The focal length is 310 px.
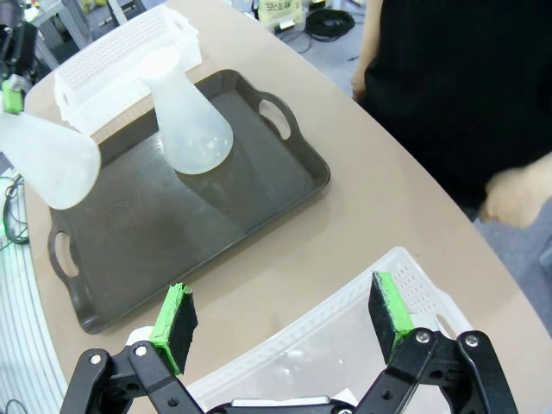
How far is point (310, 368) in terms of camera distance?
317mm

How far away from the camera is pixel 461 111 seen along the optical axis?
34.8cm

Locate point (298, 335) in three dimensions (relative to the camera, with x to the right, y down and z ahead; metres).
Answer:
(0.021, 0.116, 0.278)

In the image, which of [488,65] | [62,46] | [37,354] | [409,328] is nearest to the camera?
[409,328]

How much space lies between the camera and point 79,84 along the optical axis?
0.574 m

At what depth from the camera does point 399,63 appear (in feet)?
1.280

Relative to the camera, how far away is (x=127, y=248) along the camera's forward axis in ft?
1.316

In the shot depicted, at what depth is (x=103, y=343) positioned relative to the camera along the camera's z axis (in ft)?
1.154

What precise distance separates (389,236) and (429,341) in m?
0.302

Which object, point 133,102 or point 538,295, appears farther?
point 538,295

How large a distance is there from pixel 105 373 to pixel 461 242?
0.401 m

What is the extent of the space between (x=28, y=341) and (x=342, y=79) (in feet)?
5.839

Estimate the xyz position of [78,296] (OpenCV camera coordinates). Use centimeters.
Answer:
(-27.9, 11.8, 36.7)

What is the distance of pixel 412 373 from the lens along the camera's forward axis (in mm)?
72

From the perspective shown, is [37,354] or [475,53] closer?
[475,53]

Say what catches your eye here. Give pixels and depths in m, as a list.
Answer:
- held flask (47,160): 0.275 m
- standing flask (185,122): 0.357 m

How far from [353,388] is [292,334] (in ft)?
0.369

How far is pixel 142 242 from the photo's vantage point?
0.402 meters
